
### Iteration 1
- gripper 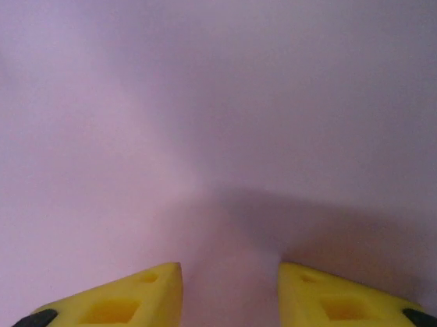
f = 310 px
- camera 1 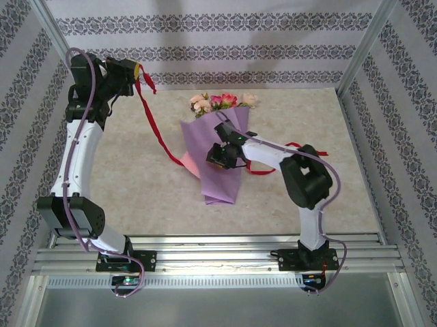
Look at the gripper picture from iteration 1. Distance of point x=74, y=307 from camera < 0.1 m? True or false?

true


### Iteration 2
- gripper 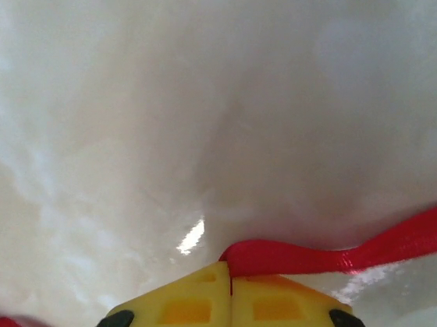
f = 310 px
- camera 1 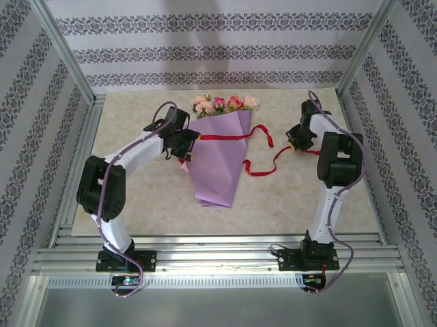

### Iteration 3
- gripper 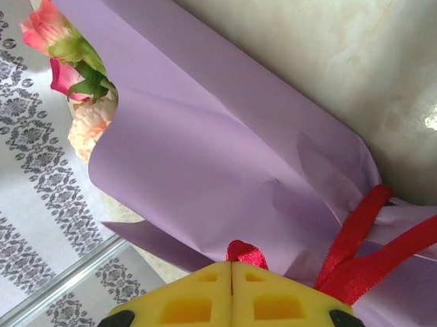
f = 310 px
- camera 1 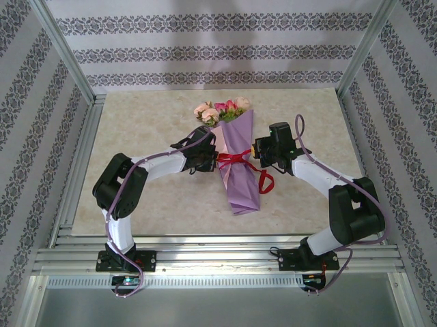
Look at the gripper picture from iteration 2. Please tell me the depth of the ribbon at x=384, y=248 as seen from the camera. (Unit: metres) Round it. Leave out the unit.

0.08

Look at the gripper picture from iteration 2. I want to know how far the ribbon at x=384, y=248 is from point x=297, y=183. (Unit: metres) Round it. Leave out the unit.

0.03

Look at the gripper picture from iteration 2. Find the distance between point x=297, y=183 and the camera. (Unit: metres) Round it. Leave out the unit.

0.08

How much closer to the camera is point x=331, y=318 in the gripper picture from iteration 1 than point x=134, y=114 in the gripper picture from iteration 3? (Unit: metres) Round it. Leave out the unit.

0.14

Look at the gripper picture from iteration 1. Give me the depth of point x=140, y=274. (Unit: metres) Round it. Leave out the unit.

0.08

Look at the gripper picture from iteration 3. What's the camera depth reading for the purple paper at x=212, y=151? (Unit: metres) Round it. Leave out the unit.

0.18

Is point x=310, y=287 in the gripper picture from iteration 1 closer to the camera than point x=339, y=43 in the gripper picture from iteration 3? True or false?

true

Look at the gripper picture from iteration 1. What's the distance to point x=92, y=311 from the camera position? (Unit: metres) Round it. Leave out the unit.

0.07

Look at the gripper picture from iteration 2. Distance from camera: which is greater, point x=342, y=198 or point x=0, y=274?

point x=0, y=274

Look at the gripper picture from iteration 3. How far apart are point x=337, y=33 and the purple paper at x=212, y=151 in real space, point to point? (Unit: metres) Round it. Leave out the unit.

0.09

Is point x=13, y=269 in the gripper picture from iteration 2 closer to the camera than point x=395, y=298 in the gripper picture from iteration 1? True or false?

false

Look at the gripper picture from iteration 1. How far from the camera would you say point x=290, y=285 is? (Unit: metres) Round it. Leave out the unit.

0.08

